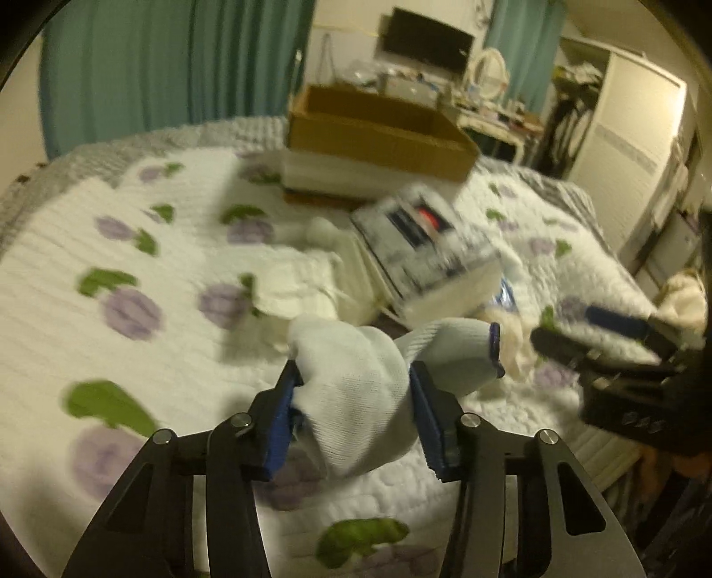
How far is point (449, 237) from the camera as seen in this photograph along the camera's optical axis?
18.4 cm

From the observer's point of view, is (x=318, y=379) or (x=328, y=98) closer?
(x=318, y=379)

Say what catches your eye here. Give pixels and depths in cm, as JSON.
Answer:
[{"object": "white sock", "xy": [356, 383], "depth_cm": 10.0}]

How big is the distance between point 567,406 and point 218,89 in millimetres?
2487

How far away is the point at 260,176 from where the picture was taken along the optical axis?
0.334 m

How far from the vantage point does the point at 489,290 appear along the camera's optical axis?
0.629 feet

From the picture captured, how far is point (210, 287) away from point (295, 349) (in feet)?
0.492

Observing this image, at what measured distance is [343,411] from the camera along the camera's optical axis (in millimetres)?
94

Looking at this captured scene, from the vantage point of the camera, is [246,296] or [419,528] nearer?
[419,528]

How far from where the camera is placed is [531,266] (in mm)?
302

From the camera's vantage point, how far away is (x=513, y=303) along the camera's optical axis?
221mm

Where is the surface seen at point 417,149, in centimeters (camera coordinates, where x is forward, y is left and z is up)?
(25.1, -6.7, 15.6)

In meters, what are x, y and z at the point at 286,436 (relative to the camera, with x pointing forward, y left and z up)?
(0.083, 0.022, -0.046)

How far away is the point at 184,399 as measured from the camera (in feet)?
0.424

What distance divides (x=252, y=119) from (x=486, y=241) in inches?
22.13

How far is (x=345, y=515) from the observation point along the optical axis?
0.115m

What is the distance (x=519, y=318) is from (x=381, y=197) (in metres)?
0.199

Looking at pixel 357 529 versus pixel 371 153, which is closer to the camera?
pixel 357 529
